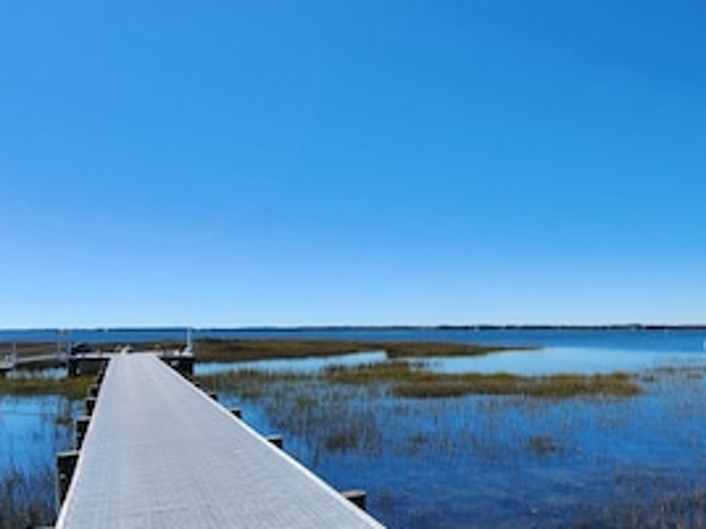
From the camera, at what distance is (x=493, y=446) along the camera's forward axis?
1579 centimetres

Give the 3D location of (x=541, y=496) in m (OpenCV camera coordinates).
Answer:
(3.31, 4.09, 11.33)

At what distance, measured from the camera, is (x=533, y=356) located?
2234 inches

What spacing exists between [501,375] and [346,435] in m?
18.1

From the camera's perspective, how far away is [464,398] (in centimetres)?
2469

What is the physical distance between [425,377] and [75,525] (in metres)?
27.6

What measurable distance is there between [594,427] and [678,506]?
783cm

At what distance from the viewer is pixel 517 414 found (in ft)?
67.1

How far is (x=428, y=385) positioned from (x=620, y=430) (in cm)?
1282

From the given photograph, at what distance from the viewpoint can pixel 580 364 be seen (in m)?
45.5

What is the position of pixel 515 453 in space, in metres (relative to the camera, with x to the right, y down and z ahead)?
(3.70, 4.32, 14.84)

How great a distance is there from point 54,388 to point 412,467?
70.9ft

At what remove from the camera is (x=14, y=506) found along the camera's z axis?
40.0 feet

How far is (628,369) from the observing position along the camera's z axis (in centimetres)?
3807

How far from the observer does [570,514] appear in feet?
33.3

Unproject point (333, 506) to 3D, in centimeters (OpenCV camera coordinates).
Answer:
(-14, 244, 692)

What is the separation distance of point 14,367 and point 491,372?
24969 mm

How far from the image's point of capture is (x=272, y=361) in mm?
50354
